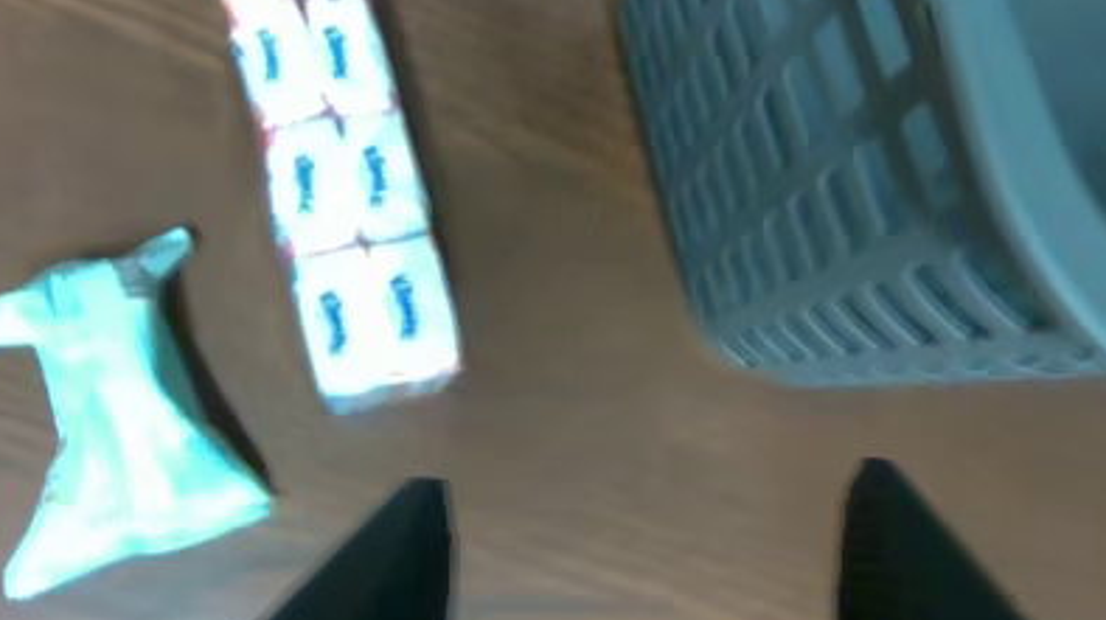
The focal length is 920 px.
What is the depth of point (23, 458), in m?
0.347
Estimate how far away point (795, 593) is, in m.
0.411
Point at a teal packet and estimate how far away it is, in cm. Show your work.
Pixel: (150, 492)
Opposite edges: (53, 269), (141, 553)
Size in the image = √((141 − 53)² + (553 − 269)²) = 297 px
Physical size ≈ 10.8 cm
Distance from the camera = focal length × physical size / size in the image = 920 × 10.8 / 297 = 33.5 cm
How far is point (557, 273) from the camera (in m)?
0.427
